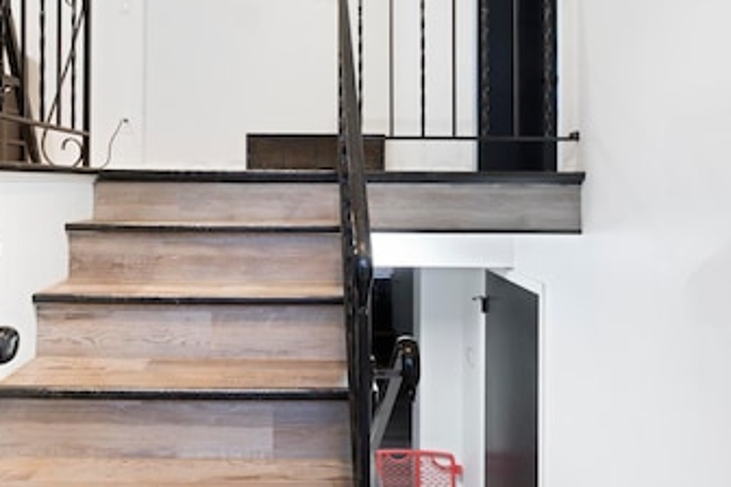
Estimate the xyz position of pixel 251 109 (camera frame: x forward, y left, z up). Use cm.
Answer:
(414, 68, 79)

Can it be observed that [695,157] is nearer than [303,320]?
Yes

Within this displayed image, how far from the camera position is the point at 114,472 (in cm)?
184

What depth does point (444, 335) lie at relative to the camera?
4999 millimetres

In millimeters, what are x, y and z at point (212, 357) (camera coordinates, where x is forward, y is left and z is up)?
(2212, 476, -347)

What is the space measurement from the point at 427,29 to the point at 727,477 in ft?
10.2

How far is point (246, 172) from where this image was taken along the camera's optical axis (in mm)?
2776

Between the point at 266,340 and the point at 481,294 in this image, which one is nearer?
the point at 266,340

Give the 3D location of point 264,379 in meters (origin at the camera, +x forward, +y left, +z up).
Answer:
(2.00, 0.28, -0.37)

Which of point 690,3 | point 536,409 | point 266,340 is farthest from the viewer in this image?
point 536,409

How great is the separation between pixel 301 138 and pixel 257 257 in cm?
170

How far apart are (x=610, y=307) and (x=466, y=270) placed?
229 centimetres

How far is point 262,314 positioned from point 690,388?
120 centimetres

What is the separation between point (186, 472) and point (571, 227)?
65.5 inches

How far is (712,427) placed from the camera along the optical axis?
73.6 inches

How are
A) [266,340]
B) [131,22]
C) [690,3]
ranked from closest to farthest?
[690,3] < [266,340] < [131,22]

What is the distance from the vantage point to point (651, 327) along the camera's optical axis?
2.17m

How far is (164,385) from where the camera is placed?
191 cm

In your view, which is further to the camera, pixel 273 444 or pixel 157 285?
pixel 157 285

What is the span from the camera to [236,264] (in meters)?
2.49

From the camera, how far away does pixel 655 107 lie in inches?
83.4

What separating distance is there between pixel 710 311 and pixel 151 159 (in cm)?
316

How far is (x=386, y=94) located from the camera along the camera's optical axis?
4209mm
